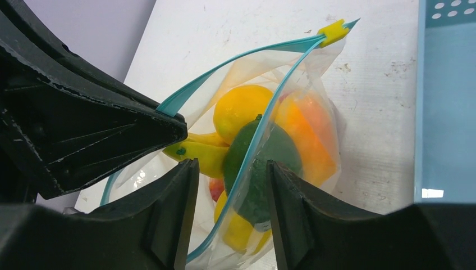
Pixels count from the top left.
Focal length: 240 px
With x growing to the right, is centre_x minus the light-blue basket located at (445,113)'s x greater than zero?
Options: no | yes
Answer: no
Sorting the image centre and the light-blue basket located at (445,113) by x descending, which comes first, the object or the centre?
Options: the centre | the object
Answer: the object
